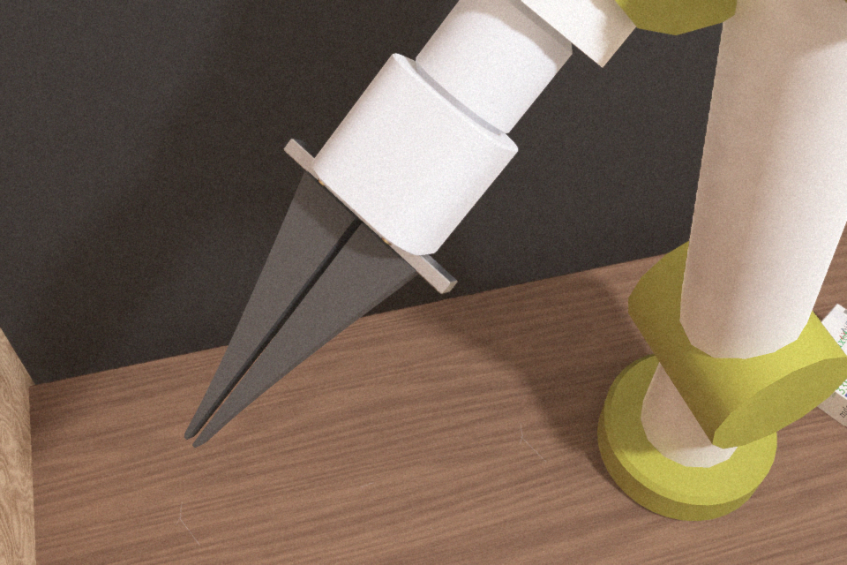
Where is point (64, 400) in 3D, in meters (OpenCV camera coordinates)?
(-0.257, 0.084, 0.711)

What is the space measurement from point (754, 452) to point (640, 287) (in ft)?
0.529

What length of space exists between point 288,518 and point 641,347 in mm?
289

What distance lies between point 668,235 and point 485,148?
0.566 metres

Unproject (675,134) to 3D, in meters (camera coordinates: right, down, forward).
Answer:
(0.196, -0.115, 0.772)

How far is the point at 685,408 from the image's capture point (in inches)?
23.79

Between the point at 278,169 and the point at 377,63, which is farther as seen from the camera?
the point at 278,169

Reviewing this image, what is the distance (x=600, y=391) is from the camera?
724 millimetres

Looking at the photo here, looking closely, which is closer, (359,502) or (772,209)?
(772,209)

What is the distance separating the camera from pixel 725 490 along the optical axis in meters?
0.643

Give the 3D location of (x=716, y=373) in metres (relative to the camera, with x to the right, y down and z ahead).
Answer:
(0.160, 0.050, 0.542)

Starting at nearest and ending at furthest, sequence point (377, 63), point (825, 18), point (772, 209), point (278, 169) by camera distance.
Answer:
point (825, 18) → point (772, 209) → point (377, 63) → point (278, 169)

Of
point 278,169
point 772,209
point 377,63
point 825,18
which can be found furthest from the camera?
point 278,169

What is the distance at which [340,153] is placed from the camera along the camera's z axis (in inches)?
14.55

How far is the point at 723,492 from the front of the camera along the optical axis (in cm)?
64.3

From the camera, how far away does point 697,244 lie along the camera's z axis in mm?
487

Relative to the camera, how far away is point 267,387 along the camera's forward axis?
413 millimetres

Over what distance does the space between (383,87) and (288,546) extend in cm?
38.6

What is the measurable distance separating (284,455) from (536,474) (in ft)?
0.575

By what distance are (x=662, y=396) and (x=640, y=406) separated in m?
0.055

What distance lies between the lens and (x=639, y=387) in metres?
0.686

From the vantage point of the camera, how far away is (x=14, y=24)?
541 mm
